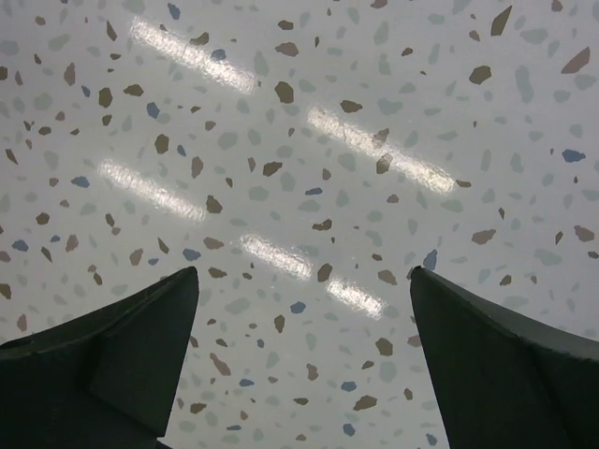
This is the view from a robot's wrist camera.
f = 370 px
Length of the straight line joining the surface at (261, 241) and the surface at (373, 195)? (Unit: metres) 0.118 metres
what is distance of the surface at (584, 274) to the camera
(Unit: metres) 0.342 metres
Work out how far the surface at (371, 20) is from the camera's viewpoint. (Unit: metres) 0.322 metres
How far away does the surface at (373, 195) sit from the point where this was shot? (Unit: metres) 0.348 metres
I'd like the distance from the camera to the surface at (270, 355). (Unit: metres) 0.385 metres
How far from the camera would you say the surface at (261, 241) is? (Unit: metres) 0.365 metres
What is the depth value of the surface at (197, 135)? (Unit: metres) 0.353 metres
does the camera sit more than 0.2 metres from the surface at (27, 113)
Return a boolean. true
